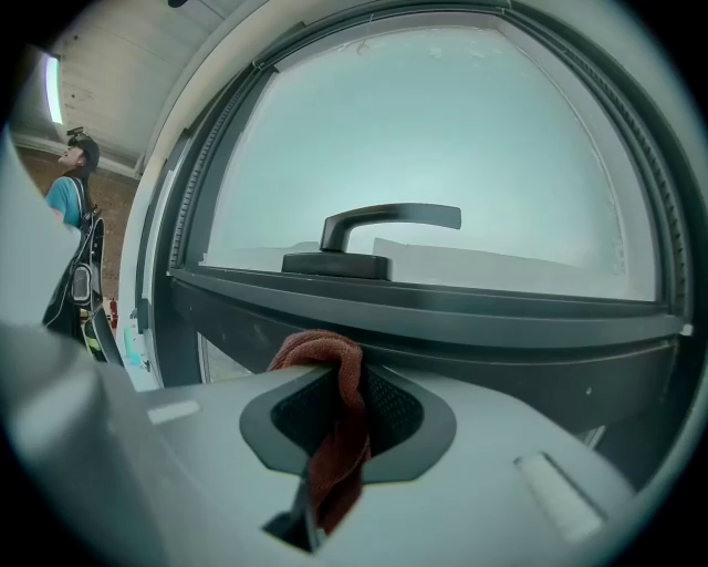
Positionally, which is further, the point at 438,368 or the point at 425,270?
the point at 425,270

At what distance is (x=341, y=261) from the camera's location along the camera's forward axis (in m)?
0.15

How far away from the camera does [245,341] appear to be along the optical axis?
15.3 centimetres

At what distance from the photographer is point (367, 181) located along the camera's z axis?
188 millimetres

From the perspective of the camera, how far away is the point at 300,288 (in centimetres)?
13.6

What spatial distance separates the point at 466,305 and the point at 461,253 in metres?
0.08

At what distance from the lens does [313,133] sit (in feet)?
0.77

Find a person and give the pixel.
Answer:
(69, 199)

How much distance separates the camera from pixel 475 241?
0.14 meters

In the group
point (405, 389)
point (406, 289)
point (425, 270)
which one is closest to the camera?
point (405, 389)

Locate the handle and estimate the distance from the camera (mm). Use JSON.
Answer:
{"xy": [382, 213], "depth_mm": 136}

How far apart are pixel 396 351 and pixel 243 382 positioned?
81mm

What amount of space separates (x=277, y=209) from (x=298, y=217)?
0.05m

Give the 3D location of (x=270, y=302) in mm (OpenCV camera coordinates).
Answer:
(-65, 20, 123)

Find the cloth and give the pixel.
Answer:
(345, 447)

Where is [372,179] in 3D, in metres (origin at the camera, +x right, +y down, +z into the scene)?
(0.023, -0.118, 0.186)

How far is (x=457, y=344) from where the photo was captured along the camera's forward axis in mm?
79

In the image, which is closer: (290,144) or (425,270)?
(425,270)

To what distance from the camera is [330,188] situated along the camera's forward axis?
208 mm

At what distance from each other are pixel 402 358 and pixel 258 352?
13.5 centimetres
